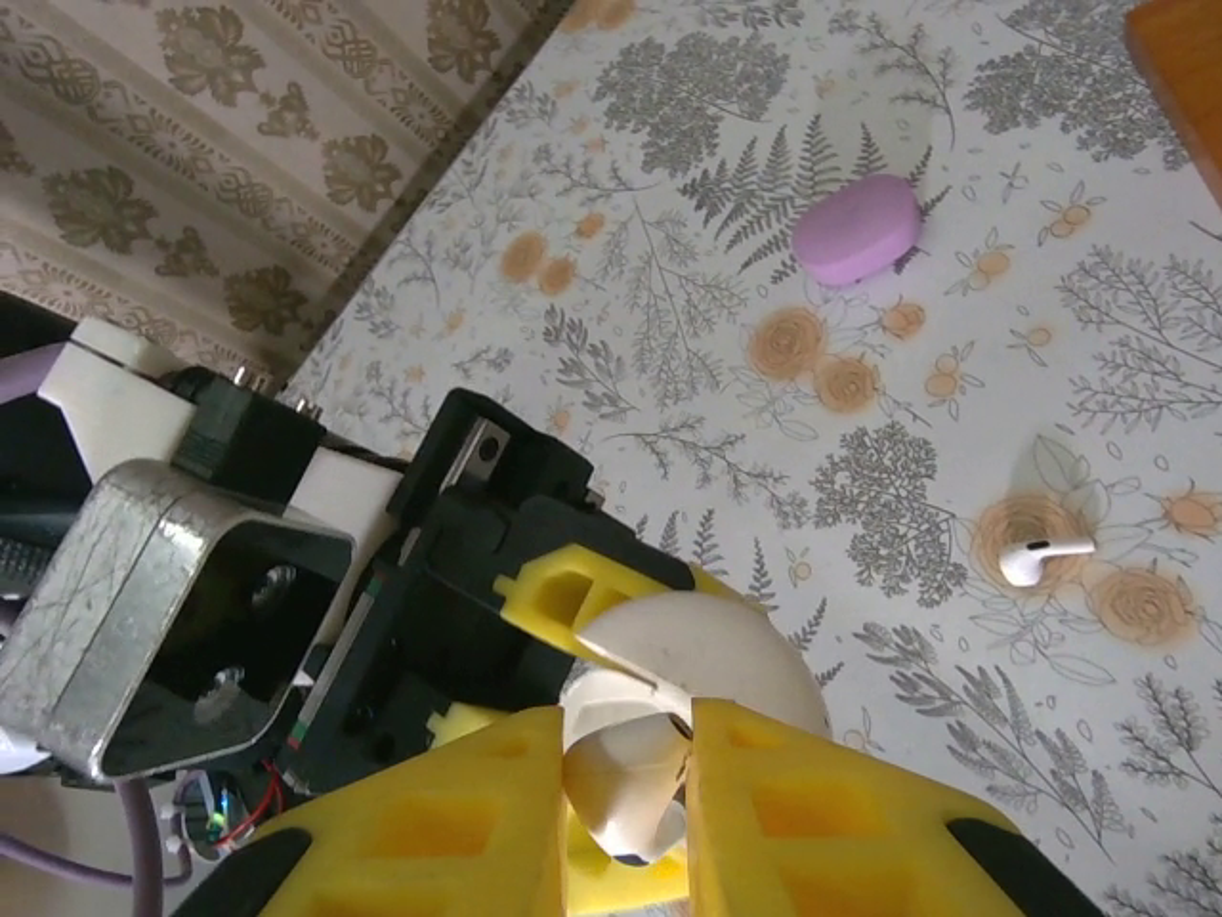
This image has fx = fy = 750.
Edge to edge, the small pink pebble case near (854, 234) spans 2 inches.
